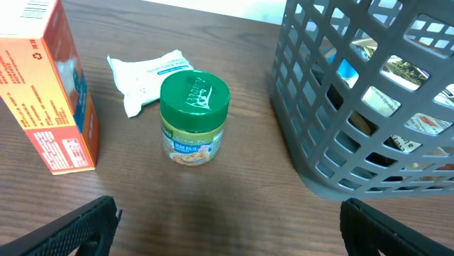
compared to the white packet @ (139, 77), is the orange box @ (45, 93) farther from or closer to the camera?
Closer.
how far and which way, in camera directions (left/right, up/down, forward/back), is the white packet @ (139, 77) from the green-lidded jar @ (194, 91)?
80 mm to the left / 30 mm up / 73 mm forward.
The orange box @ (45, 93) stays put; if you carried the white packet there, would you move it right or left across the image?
Left.
